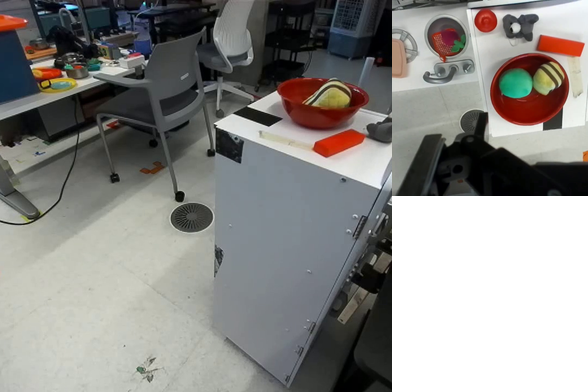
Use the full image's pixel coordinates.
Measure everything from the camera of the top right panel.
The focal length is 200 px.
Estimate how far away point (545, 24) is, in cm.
39.8
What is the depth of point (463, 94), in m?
1.344
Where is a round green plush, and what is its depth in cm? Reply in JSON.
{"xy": [515, 83], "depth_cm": 38.4}
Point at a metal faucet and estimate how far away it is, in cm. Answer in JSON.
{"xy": [440, 79], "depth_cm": 66.6}
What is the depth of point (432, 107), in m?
1.376
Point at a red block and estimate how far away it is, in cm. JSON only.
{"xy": [560, 45], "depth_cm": 40.3}
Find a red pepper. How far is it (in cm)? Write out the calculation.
Pixel: (486, 20)
Edges: (477, 12), (493, 28)
Apparent size = √((493 − 477)² + (28 − 12)²) = 23 px
True size ≈ 3.7 cm
Depth = focal length × true size ÷ apparent size = 200 × 3.7 ÷ 23 = 32.2 cm
